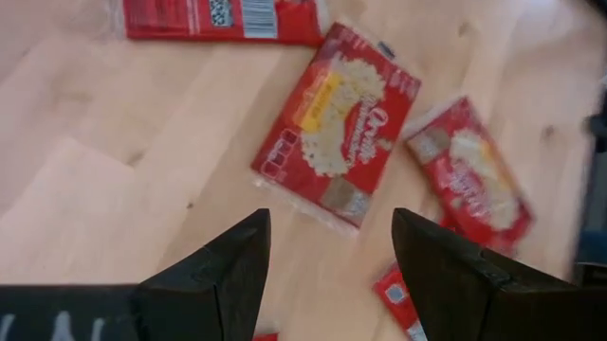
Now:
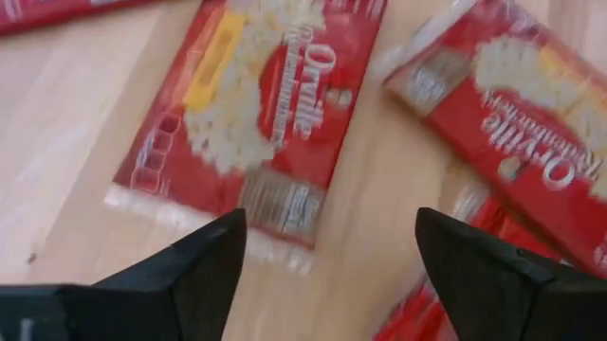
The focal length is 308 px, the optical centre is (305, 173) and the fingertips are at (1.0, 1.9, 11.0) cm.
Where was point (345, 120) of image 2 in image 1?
[385, 159]
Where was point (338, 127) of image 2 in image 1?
[381, 162]
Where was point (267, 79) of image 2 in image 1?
[348, 122]
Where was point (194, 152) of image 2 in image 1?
[304, 159]
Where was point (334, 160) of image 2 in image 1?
[376, 181]
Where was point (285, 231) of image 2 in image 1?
[346, 216]
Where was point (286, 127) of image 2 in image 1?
[355, 156]
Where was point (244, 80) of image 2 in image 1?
[336, 120]
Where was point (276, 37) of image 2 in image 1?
[356, 97]
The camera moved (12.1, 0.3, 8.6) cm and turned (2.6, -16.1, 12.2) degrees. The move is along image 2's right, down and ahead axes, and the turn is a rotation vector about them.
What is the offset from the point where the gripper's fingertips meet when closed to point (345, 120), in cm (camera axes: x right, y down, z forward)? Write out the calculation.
Same point in image 1: (385, 159)
Lens distortion: small
Corrected for the turn = (385, 159) rotated by (-2.6, 16.1, -12.2) degrees = (482, 144)
Shift in x = 482 - 345 = 137 px
Pixels from centre = 482 - 305 = 177 px
Depth = (focal length * move right - pixels from centre * move ahead) / shift = (308 * 12.1 - 177 * 8.6) / 137 = (3726.8 - 1522.2) / 137 = 2204.6 / 137 = 16.1 cm
Right of the camera = (x - centre x) * depth / focal length = (345 - 305) * 16.1 / 308 = 2.1 cm
Down from the camera = (y - centre y) * depth / focal length = (120 - 173) * 16.1 / 308 = -2.8 cm
From the fingertips = (right, down, depth) - fingertips = (2.1, -2.8, 16.1) - (1.0, 1.9, 11.0) = (1.1, -4.7, 5.1) cm
Would closing now pinch that exact spot? no
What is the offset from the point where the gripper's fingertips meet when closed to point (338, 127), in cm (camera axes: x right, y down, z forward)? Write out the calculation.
Same point in image 1: (381, 162)
Lens distortion: small
Corrected for the turn = (381, 162) rotated by (-2.6, 16.1, -12.2) degrees = (478, 148)
Shift in x = 478 - 338 = 140 px
Pixels from centre = 478 - 305 = 173 px
Depth = (focal length * move right - pixels from centre * move ahead) / shift = (308 * 12.1 - 173 * 8.6) / 140 = (3726.8 - 1487.8) / 140 = 2239 / 140 = 16.0 cm
Right of the camera = (x - centre x) * depth / focal length = (338 - 305) * 16.0 / 308 = 1.7 cm
Down from the camera = (y - centre y) * depth / focal length = (127 - 173) * 16.0 / 308 = -2.4 cm
From the fingertips = (right, down, depth) - fingertips = (1.7, -2.4, 16.0) - (1.0, 1.9, 11.0) = (0.7, -4.3, 5.0) cm
Would closing now pinch that exact spot? no
